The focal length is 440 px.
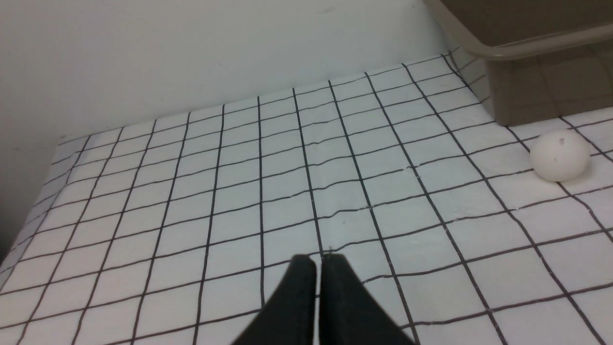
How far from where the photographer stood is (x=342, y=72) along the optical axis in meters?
0.587

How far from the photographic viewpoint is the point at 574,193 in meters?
0.335

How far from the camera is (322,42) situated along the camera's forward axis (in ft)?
1.847

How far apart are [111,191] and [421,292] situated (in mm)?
355

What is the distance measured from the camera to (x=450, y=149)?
1.351 ft

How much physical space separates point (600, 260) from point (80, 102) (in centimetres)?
60.4

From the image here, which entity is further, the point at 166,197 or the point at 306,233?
the point at 166,197

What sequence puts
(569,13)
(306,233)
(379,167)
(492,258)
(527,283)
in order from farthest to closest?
(569,13)
(379,167)
(306,233)
(492,258)
(527,283)

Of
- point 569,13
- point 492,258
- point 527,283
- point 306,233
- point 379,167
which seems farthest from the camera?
point 569,13

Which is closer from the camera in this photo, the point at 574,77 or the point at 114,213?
the point at 574,77

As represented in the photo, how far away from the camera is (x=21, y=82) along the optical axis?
0.573 meters

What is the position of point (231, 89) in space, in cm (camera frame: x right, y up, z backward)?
(-10.1, 11.2, -59.3)

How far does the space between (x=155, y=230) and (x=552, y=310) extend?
1.082 ft

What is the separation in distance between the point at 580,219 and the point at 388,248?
13.8 cm

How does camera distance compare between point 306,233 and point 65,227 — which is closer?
point 306,233

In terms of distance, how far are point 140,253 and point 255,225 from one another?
10.6 centimetres

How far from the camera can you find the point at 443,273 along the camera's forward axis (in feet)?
0.997

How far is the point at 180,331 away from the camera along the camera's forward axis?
31.5 cm

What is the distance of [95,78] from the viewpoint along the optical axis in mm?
575

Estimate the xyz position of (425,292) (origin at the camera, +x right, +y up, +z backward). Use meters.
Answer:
(0.081, -0.081, -0.295)

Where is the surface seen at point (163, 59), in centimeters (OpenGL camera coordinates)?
(-18.3, 14.5, -56.7)

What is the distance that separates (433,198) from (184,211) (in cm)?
23.4

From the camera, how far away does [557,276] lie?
0.928ft
